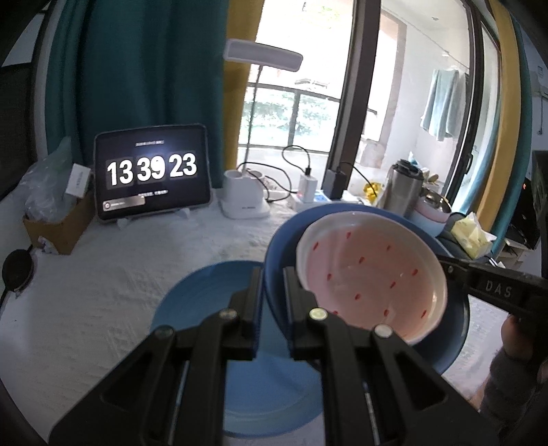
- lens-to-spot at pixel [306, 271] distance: 13.8 cm
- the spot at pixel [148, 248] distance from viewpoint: 30.1 cm
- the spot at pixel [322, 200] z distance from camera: 49.8 cm
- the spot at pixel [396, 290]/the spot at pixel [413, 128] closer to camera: The spot at pixel [396, 290]
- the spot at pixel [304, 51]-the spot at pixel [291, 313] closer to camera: The spot at pixel [291, 313]
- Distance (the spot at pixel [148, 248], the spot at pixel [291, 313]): 30.6 cm
